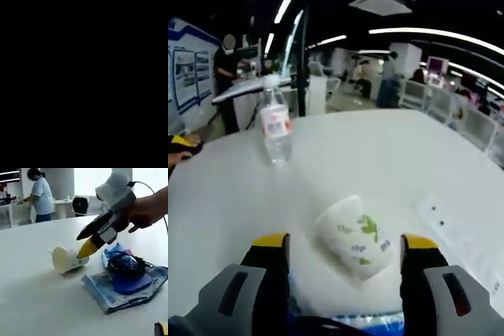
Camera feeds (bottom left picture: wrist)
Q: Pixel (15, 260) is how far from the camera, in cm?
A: It's roughly 45.3cm from the lens.
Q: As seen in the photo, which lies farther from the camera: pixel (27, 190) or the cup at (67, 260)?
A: Pixel (27, 190) is further.
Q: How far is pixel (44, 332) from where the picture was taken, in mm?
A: About 207mm from the camera.
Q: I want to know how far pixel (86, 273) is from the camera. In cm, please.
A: Pixel (86, 273) sits about 38.2cm away.
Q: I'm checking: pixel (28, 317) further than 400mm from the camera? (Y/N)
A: N
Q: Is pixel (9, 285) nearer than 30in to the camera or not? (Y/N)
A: Y
